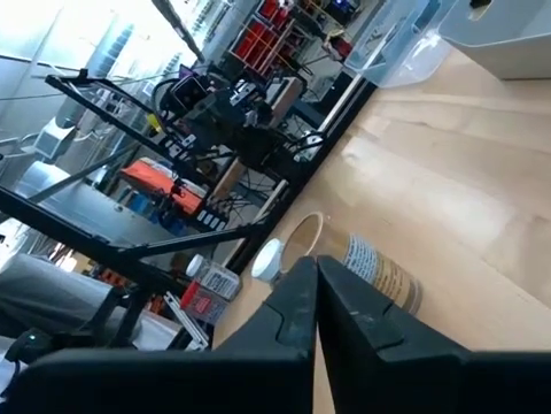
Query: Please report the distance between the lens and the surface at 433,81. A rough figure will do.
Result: 0.52 m
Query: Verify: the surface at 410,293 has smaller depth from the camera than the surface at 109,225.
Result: yes
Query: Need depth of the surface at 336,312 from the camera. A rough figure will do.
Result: 0.08 m
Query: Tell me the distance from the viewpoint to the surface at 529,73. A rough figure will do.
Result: 0.33 m
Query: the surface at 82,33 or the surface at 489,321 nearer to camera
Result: the surface at 489,321
